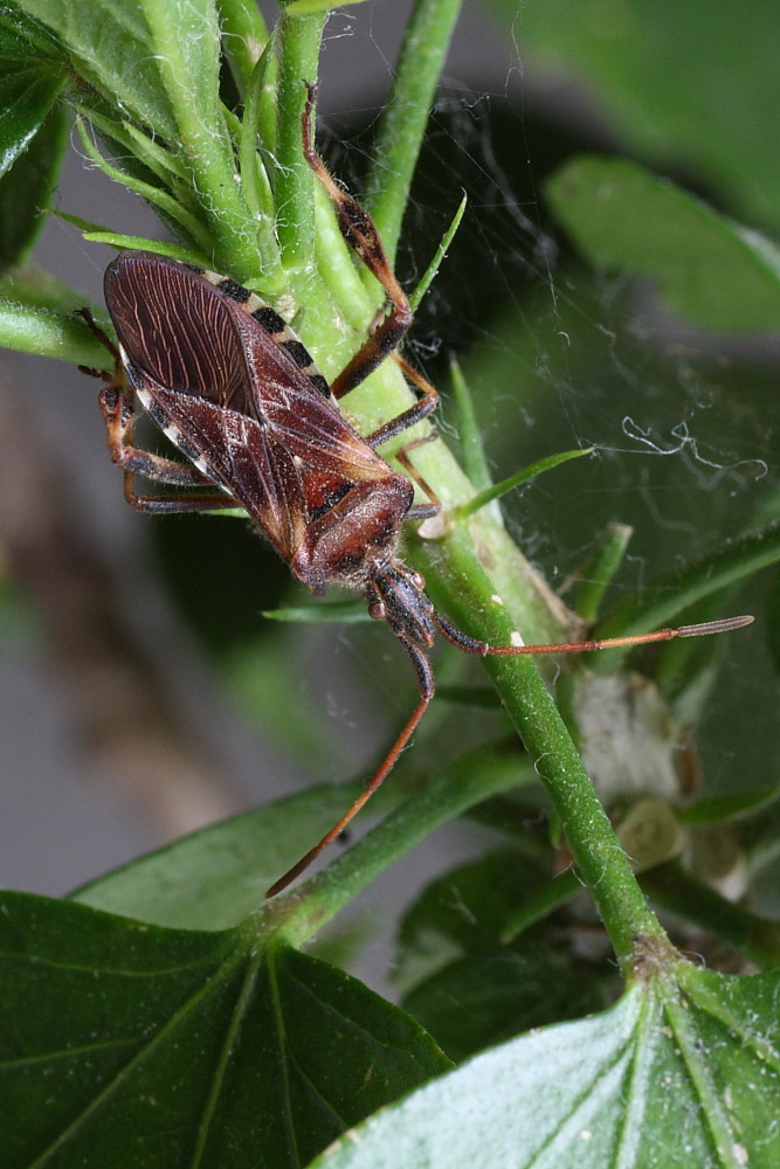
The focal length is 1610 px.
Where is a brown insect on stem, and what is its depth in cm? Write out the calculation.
Location: (289, 444)
Endpoints: (143, 251), (482, 655)
Size in pixels = sqrt((482 - 143)**2 + (655 - 251)**2) = 527 px
Physical size ~ 1.9 cm
Distance from the camera = focal length * physical size / size in pixels = 1610 * 1.9 / 527 = 5.8 cm
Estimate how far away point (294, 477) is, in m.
0.061
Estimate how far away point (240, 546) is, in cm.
7.4
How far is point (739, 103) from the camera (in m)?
0.032
